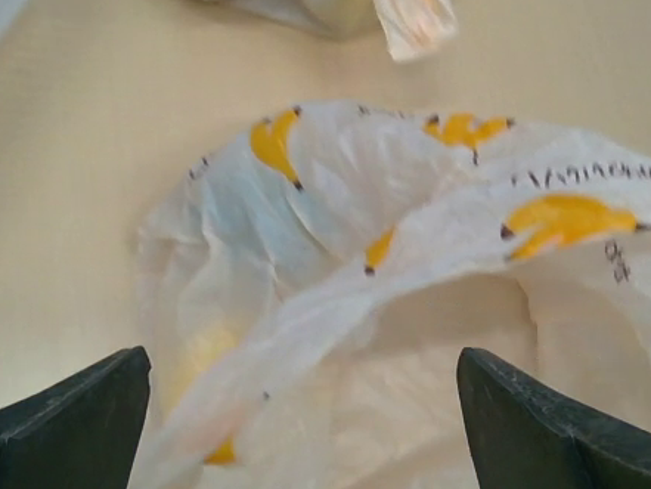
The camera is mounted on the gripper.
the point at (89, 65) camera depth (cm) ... 42
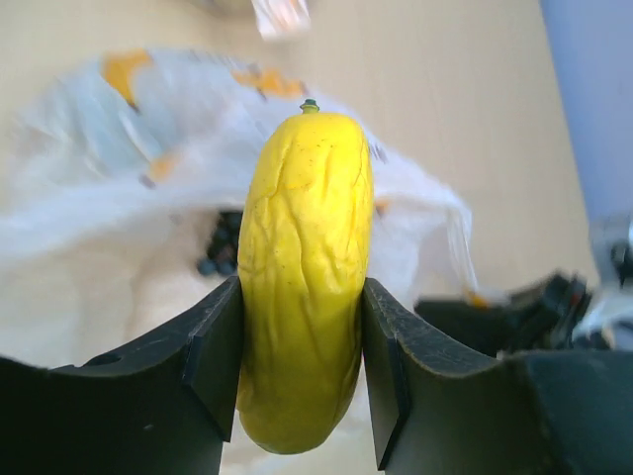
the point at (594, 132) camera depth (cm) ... 64
